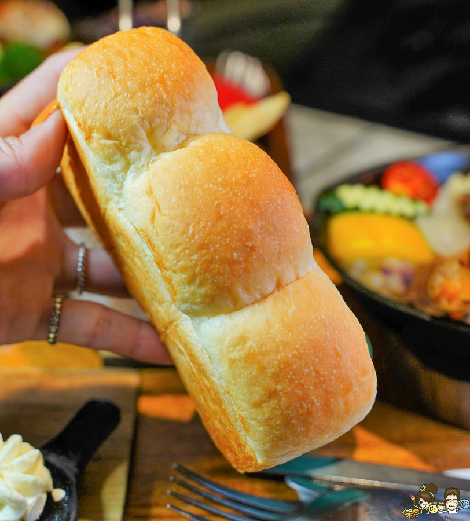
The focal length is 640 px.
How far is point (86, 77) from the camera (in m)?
0.171
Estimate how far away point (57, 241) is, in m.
0.229
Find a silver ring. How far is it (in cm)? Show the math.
Pixel: (81, 269)
Edge pixels: (80, 294), (82, 242)
Size in pixels = √((82 − 80)² + (294 − 242)²) = 52 px
Actual size ≈ 1.9 cm
Depth = focal length × actual size ÷ size in pixels = 640 × 1.9 ÷ 52 = 23.4 cm
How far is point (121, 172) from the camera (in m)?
0.172
